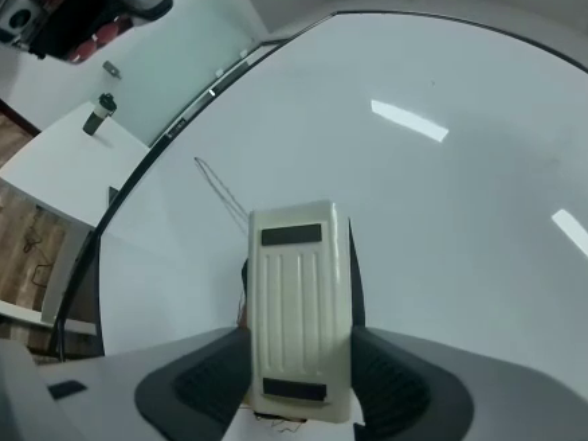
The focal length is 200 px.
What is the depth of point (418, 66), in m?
0.199
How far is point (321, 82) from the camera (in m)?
0.258
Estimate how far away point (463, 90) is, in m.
0.160
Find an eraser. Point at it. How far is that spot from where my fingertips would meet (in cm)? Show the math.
Where the fingertips would meet: at (286, 326), depth ~ 10.7 cm
Eraser: at (298, 293), depth ~ 9.2 cm
Ahead = object depth - fingertip depth = 9.2 - 10.7 = -1.5 cm
Right of the fingertips ~ 0.7 cm
Down from the fingertips ~ -2.4 cm
Distance = sqrt(ahead**2 + right**2 + down**2) = sqrt((-1.5)**2 + 0.7**2 + (-2.4)**2) = 2.9 cm
